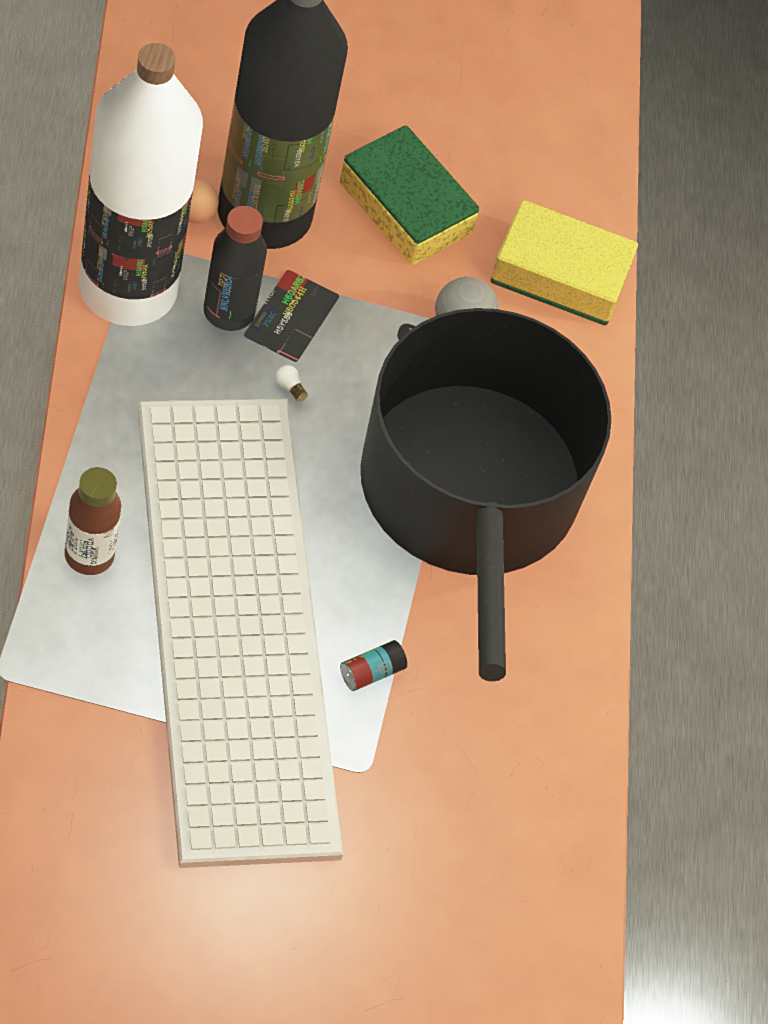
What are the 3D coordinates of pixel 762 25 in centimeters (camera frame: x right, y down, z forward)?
(49.6, -63.7, 384.5)

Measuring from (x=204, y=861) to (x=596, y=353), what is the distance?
628 mm

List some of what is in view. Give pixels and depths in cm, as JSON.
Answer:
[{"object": "pot", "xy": [483, 443], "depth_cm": 256.6}]

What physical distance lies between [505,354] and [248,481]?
253 mm

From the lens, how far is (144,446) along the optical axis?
8.207 feet

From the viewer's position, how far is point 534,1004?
2.303 meters

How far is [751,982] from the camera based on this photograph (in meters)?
3.126

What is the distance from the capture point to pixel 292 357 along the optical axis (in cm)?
258.7

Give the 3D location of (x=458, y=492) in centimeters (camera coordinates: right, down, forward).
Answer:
(6.4, -1.7, 253.5)

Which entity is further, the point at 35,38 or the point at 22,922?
the point at 35,38

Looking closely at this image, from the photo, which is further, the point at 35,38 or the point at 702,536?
the point at 35,38

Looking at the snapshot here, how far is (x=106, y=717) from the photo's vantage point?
7.804 ft

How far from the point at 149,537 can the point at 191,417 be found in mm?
120

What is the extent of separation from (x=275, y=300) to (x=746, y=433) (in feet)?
3.389

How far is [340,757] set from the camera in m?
2.389

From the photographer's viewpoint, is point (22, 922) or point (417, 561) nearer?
point (22, 922)

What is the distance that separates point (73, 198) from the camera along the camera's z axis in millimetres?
3534

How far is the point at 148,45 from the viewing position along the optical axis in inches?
92.37
